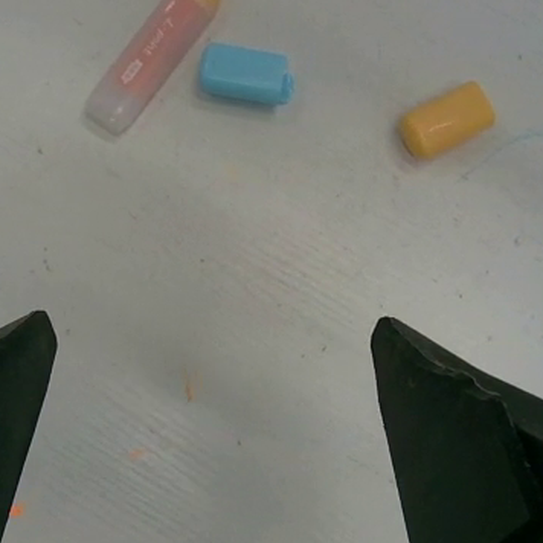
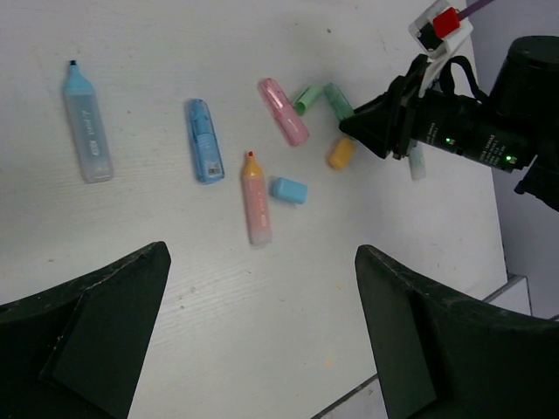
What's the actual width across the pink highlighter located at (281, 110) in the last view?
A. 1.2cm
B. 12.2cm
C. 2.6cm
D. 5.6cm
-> C. 2.6cm
